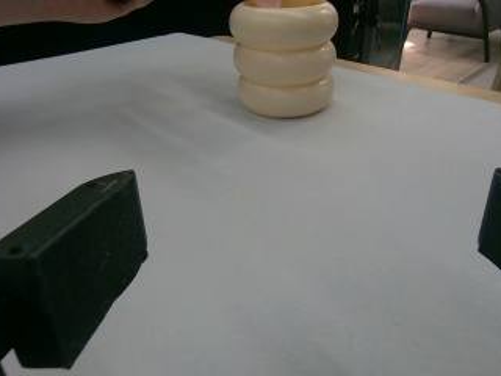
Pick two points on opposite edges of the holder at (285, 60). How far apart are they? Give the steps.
True size ≈ 9.6 cm
Opposite edges: (234, 59), (334, 59)
Size in pixels = 334 - 234 = 100 px
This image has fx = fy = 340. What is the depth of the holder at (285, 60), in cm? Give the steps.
Depth = focal length × true size / size in pixels = 340 × 9.6 / 100 = 32.6 cm
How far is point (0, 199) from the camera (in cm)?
23.8
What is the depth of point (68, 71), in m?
0.486
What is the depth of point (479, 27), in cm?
296.5
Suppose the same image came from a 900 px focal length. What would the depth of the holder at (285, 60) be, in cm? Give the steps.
Depth = focal length × true size / size in pixels = 900 × 9.6 / 100 = 86.4 cm
